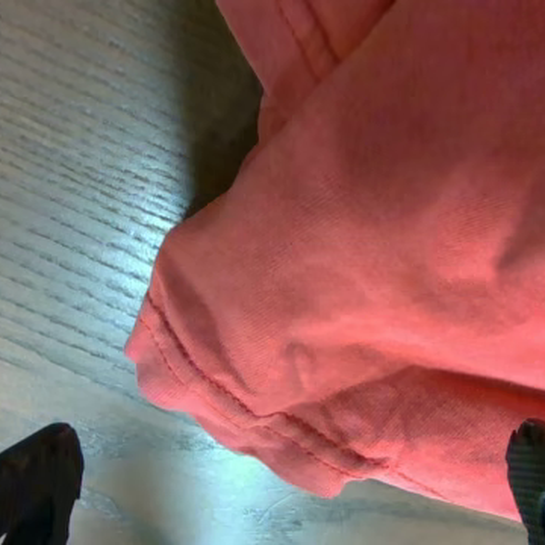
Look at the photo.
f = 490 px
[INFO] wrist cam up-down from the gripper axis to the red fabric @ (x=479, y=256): Up by 2.1 cm.
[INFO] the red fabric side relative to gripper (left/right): Right.
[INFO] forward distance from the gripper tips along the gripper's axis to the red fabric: 4.4 cm.
